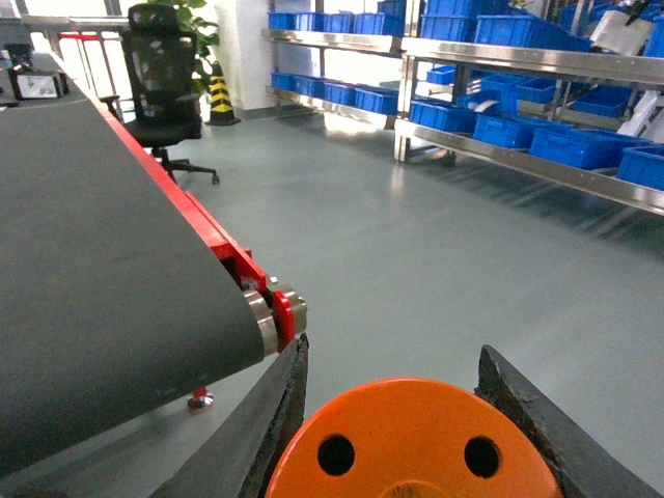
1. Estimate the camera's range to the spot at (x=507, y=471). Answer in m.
0.065
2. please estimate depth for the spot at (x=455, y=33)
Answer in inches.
101.8
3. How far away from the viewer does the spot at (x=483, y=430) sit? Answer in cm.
6.5
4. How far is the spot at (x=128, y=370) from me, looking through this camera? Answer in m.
0.404
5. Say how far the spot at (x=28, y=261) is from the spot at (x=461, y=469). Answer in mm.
639
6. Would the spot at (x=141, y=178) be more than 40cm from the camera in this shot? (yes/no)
yes
